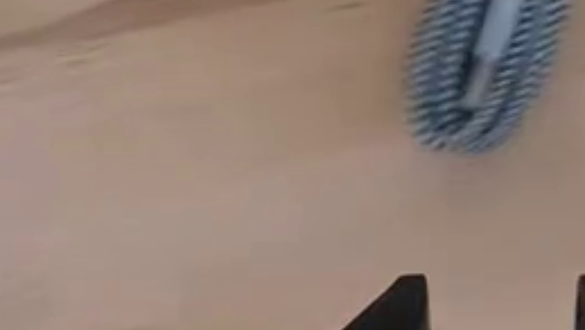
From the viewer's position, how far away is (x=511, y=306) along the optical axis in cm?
18.6

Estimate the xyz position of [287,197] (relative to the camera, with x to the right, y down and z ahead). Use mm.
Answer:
(0, 8, 188)

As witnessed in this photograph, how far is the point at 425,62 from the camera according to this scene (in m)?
0.168

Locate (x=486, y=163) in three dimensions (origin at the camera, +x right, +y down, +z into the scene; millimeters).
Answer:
(47, 0, 176)

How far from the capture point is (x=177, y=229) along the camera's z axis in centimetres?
19.5

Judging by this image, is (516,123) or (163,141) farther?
(163,141)

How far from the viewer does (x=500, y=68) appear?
6.27 inches

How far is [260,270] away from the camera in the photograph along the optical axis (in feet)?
0.640

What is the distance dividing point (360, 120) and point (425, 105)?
0.017 metres

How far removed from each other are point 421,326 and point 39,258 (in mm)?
140

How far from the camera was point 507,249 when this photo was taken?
18.2 cm

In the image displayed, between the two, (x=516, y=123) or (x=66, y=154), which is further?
(x=66, y=154)

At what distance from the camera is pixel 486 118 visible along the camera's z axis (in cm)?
16.5

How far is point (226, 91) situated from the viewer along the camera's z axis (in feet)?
0.598

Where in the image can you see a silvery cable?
(495,32)

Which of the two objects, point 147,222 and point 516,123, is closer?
point 516,123

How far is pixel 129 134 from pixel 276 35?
4.4cm
